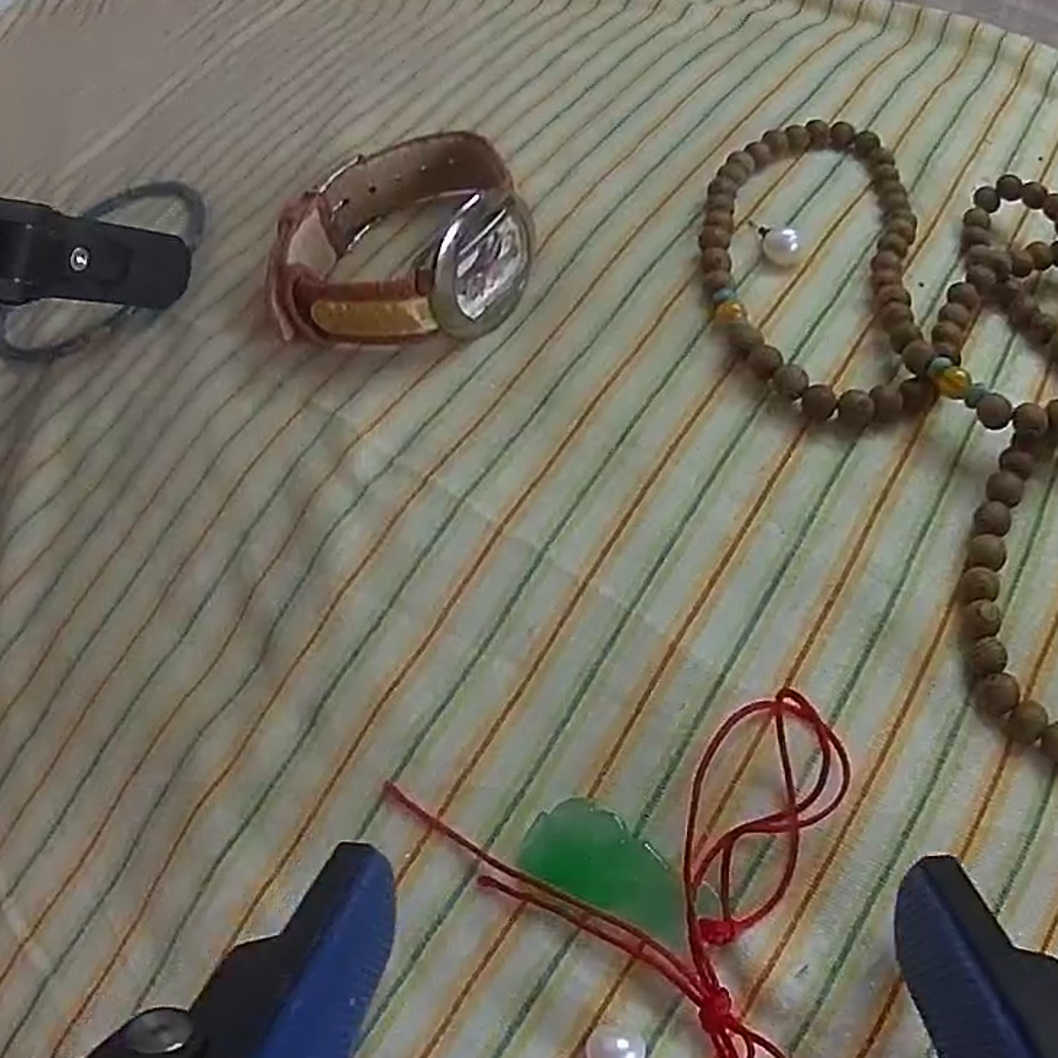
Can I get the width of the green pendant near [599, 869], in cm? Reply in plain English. For the green pendant near [599, 869], the width is 1.4 cm.
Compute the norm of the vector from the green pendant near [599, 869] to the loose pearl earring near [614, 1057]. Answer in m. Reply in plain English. A string stretched from the green pendant near [599, 869] to the loose pearl earring near [614, 1057] would measure 0.028 m.
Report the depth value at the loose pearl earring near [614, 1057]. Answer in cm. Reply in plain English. In camera coordinates, the loose pearl earring near [614, 1057] has a depth of 11.4 cm.
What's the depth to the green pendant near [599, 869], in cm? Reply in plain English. The z-distance from the camera to the green pendant near [599, 869] is 12.9 cm.
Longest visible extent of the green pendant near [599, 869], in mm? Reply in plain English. The maximum extent of the green pendant near [599, 869] is roughly 25 mm.
